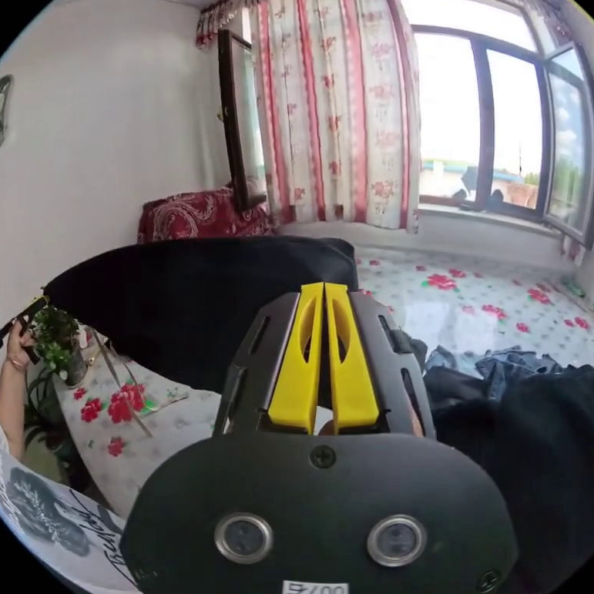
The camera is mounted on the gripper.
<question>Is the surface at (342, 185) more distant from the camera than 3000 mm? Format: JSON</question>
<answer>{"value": false}</answer>
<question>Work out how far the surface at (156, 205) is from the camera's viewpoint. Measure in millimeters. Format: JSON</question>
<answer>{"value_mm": 1170}</answer>
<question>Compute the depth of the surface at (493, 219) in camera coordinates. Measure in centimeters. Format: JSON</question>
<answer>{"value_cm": 103.4}</answer>
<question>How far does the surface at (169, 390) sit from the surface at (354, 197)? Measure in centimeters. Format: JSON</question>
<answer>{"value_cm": 149.3}</answer>
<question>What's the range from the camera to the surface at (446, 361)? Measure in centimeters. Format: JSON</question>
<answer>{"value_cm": 64.5}</answer>
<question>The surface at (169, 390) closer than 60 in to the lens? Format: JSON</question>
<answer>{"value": true}</answer>
